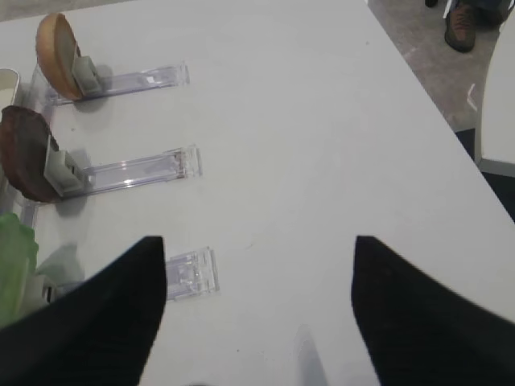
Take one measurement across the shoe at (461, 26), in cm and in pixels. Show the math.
True size: about 12.2 cm
Edges: (447, 26), (475, 26)
Apparent size = 475 - 447 = 28 px
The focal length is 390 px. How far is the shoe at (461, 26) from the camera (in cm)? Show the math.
Distance = focal length * true size / apparent size = 390 * 12.2 / 28 = 169.9 cm
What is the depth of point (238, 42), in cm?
54.3
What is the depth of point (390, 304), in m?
0.092
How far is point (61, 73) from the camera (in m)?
0.424
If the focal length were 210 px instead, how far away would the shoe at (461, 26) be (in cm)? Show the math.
Distance = focal length * true size / apparent size = 210 * 12.2 / 28 = 91.5 cm
